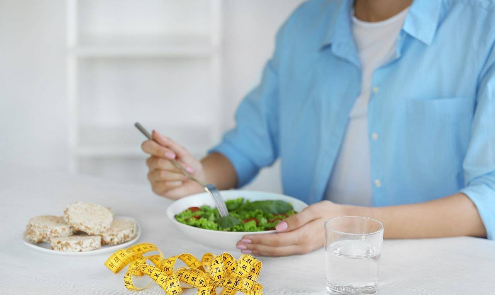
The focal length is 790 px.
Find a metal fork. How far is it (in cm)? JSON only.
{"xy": [204, 185], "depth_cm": 128.0}
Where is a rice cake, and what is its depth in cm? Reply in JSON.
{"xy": [75, 243], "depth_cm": 110.3}
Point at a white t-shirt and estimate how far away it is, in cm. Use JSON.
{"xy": [357, 131], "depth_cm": 146.9}
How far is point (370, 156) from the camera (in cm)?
144.1
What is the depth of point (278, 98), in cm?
163.2
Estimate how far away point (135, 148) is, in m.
2.161
